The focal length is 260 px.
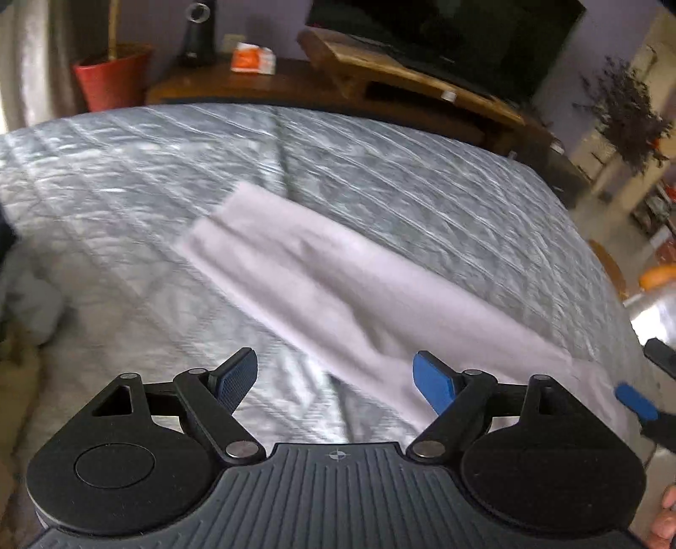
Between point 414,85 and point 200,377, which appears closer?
point 200,377

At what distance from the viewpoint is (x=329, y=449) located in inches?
2.18

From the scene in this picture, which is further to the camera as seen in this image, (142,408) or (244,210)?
(244,210)

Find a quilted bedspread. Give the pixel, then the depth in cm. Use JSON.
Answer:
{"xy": [127, 169], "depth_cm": 20.4}

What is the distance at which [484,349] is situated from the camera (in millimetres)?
245

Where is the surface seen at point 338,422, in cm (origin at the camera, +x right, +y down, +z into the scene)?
(0.2, 9.4, 16.9)

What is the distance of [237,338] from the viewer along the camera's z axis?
0.549 ft

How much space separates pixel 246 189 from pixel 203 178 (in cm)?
4.5

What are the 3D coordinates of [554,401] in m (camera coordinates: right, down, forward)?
(0.071, 0.039, 0.064)

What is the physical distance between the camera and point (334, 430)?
16.5cm

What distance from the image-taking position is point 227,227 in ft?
0.664

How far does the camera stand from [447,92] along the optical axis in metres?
0.575

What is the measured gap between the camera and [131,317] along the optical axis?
0.483 ft

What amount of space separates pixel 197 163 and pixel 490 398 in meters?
0.282

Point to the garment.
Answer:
(321,287)

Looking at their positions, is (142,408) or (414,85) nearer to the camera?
(142,408)

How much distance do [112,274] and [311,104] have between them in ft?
1.918

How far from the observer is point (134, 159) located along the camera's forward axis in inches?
8.32

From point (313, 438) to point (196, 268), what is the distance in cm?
13.8
